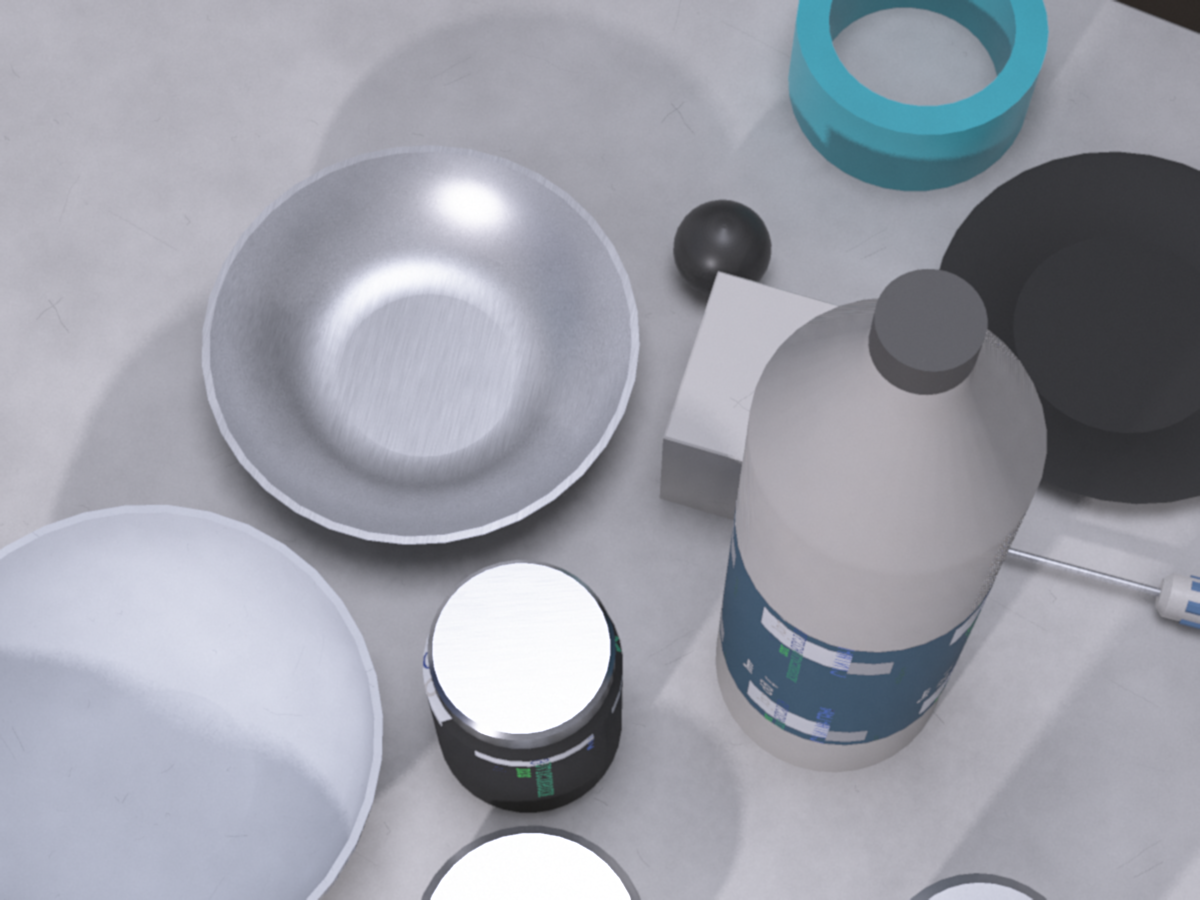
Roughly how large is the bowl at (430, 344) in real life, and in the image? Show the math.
Physical size: about 16.9 cm
Edge pixels: (202, 344), (638, 344)
Apparent size = 638 - 202 = 436 px
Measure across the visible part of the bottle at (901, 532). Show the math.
Physical size: about 8.9 cm
Edge pixels: (743, 460), (996, 576)
Apparent size = sqrt((996 - 743)^2 + (576 - 460)^2) = 278 px
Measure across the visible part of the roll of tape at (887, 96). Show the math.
Physical size: about 10.1 cm
Edge pixels: (789, 96), (1031, 96)
Apparent size = 1031 - 789 = 242 px
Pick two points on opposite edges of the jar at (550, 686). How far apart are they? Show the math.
Physical size: about 6.8 cm
Edge pixels: (425, 686), (622, 686)
Apparent size = 622 - 425 = 197 px
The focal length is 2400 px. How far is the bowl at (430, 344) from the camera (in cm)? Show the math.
Distance from the camera = focal length * physical size / apparent size = 2400 * 16.9 / 436 = 93.0 cm
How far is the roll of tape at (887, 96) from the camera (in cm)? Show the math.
Distance from the camera = focal length * physical size / apparent size = 2400 * 10.1 / 242 = 100.2 cm
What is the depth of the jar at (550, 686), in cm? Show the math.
Distance from the camera = focal length * physical size / apparent size = 2400 * 6.8 / 197 = 82.8 cm
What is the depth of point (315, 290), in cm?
97.2
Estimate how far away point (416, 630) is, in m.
0.930
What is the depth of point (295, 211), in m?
0.961
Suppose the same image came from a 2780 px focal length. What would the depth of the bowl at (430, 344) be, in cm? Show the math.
Distance from the camera = focal length * physical size / apparent size = 2780 * 16.9 / 436 = 107.8 cm
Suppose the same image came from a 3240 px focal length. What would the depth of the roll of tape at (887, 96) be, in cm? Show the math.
Distance from the camera = focal length * physical size / apparent size = 3240 * 10.1 / 242 = 135.2 cm
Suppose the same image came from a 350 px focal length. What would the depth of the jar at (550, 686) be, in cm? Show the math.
Distance from the camera = focal length * physical size / apparent size = 350 * 6.8 / 197 = 12.1 cm
